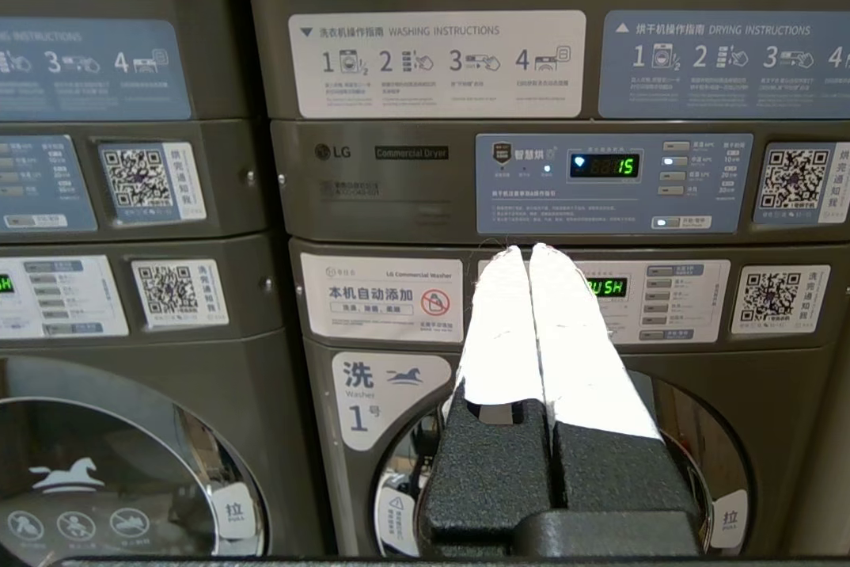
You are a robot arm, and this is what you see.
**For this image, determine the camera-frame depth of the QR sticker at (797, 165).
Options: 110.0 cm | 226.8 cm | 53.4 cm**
53.4 cm

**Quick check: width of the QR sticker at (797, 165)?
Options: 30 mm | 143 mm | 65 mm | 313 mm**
65 mm

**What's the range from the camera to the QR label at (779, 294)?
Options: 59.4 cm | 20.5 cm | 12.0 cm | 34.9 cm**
59.4 cm

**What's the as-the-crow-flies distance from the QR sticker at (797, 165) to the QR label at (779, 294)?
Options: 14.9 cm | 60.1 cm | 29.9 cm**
14.9 cm

